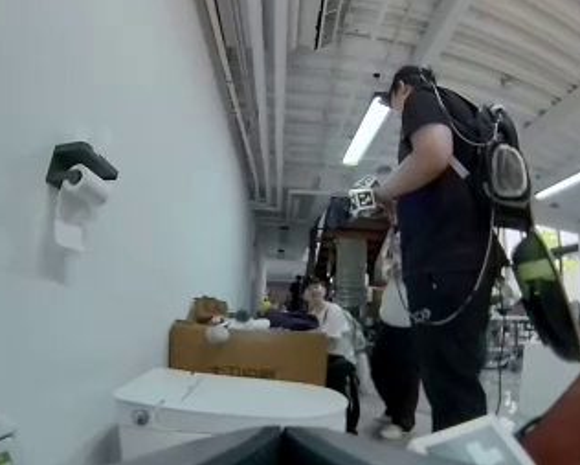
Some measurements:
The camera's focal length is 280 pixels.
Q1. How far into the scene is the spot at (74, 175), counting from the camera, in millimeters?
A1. It's about 565 millimeters away.

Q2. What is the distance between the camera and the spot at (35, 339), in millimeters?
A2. Somewhere near 473 millimeters.

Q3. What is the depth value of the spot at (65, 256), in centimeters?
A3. Roughly 61 centimeters from the viewpoint.

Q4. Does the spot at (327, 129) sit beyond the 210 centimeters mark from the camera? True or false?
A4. true

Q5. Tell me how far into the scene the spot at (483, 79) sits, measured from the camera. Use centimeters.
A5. Close to 228 centimeters.

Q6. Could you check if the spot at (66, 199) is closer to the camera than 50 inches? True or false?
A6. true

